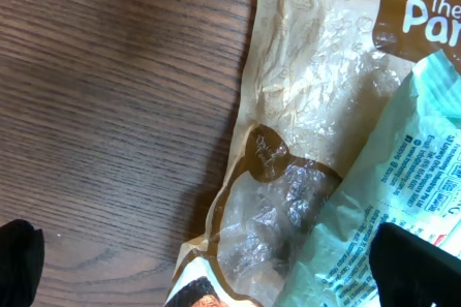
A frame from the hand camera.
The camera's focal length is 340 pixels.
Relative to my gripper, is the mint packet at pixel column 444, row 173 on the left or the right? right
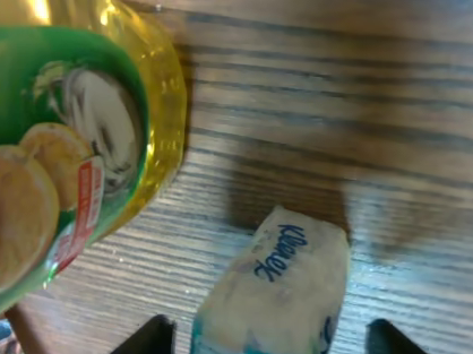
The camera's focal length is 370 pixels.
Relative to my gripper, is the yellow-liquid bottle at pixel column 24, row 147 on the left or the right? left
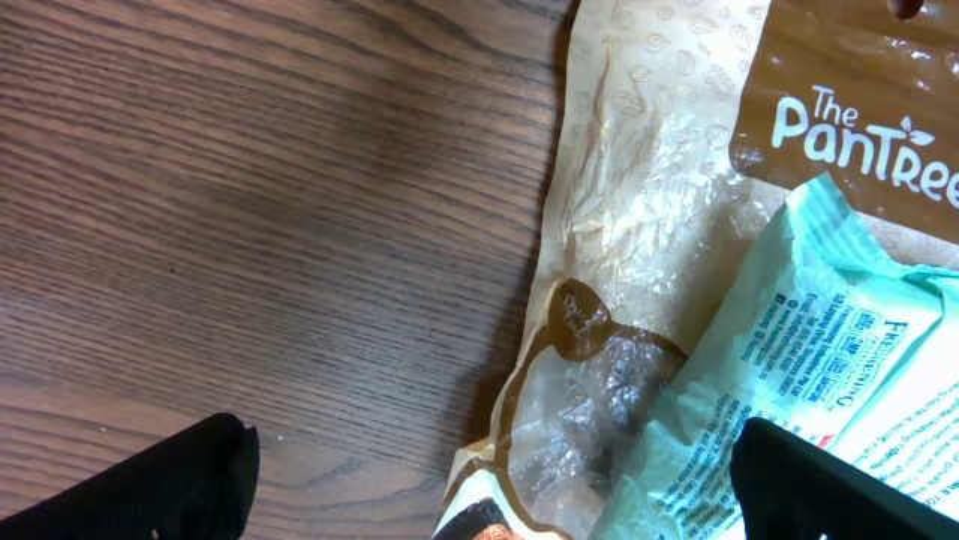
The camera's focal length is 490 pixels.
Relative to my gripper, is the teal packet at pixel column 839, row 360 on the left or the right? right
